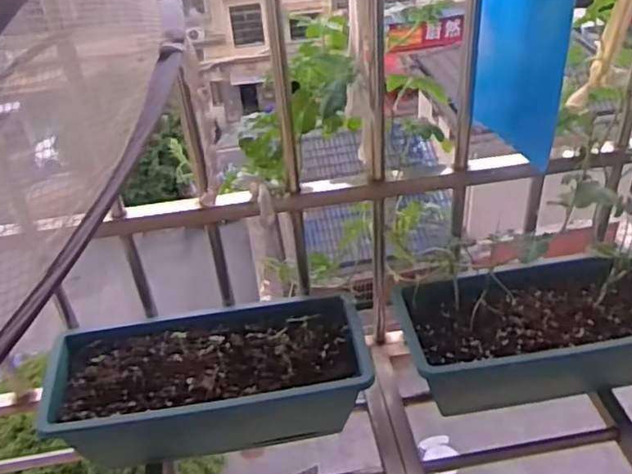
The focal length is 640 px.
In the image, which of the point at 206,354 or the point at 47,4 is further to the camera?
the point at 206,354

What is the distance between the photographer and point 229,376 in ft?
2.880

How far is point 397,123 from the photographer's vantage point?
34.56 inches

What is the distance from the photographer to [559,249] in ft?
3.316

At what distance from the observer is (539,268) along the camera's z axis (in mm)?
1014

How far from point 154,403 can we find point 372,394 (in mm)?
369

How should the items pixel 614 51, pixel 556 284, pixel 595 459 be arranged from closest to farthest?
pixel 614 51, pixel 556 284, pixel 595 459

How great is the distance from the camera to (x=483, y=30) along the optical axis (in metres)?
0.752

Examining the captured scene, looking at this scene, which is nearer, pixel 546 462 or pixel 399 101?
pixel 399 101

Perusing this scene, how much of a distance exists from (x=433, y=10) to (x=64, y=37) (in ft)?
1.484

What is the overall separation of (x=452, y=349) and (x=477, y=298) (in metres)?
0.107

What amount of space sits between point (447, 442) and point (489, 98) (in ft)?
2.619

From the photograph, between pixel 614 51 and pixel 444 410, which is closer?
pixel 614 51

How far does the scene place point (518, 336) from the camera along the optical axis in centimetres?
91.0

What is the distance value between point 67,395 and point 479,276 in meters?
0.626

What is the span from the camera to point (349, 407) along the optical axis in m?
0.887

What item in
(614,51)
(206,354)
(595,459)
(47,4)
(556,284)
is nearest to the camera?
(47,4)

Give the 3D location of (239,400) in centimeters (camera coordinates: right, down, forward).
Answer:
(-10.1, 21.7, 84.4)

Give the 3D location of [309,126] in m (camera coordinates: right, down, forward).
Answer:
(-0.009, -0.146, 0.839)

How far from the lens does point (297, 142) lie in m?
0.827

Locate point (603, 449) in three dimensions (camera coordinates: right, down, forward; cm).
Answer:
(56.6, 41.9, 125.5)

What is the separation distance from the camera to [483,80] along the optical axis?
0.793 m

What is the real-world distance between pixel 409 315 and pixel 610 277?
31.1 centimetres
